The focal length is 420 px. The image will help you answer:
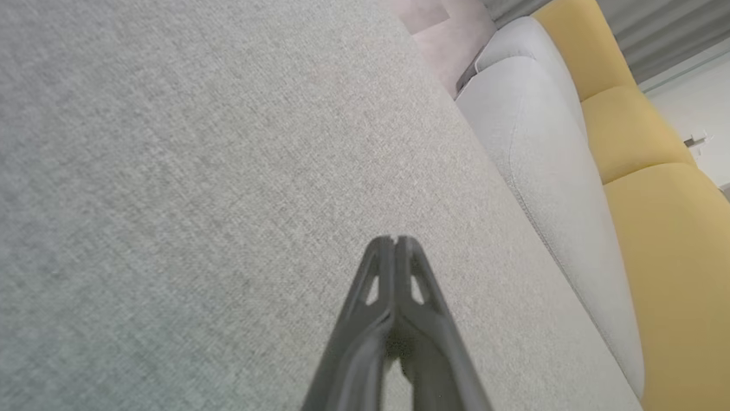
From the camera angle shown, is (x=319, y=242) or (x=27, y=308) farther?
(x=319, y=242)

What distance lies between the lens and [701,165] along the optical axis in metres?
1.89

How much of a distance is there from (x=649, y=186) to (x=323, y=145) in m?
1.60

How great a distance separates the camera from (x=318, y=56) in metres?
0.23

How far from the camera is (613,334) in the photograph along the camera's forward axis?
27.33 inches

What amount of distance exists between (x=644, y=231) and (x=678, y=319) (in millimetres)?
414

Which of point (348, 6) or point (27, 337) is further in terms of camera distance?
point (348, 6)

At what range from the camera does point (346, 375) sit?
67 mm

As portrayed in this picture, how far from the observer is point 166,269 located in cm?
12.7

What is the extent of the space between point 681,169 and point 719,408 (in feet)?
3.34

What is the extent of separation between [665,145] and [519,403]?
6.000 ft

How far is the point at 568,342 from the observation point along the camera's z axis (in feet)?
1.09

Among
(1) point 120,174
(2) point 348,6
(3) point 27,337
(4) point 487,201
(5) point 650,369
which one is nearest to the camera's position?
(3) point 27,337

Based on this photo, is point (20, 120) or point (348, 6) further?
point (348, 6)

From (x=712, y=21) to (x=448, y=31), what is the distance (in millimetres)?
2411

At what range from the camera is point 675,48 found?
10.364ft

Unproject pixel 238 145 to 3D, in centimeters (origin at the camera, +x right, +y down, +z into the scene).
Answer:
(-4.7, -2.3, 16.3)

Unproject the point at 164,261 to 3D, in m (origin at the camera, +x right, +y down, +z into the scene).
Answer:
(-0.059, 0.017, 0.127)

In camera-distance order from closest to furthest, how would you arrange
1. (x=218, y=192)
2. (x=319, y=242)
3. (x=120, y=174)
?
1. (x=120, y=174)
2. (x=218, y=192)
3. (x=319, y=242)

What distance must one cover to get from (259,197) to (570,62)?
9.588ft

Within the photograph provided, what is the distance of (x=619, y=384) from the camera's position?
16.54 inches

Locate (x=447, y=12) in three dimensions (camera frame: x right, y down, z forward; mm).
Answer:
(446, -1043, 2285)

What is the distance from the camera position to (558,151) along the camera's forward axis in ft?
2.83
